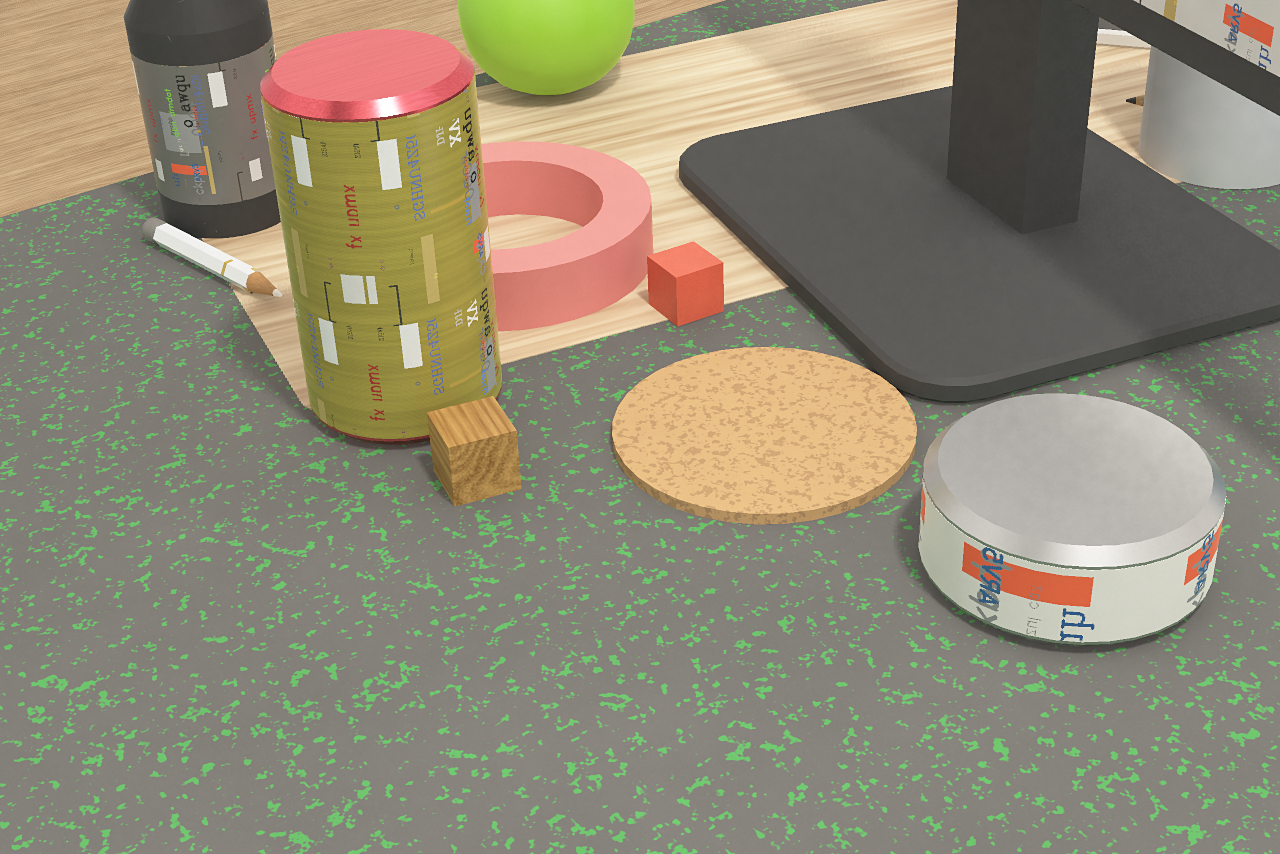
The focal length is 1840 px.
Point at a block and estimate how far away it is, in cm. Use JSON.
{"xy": [685, 283], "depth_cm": 66.1}
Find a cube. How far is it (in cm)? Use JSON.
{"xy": [474, 450], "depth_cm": 57.2}
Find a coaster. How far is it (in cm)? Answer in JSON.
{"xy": [764, 435], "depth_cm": 60.0}
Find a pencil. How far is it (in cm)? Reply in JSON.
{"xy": [208, 257], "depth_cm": 71.0}
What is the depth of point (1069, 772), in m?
0.472
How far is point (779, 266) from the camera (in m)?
0.690
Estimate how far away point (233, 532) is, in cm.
57.2
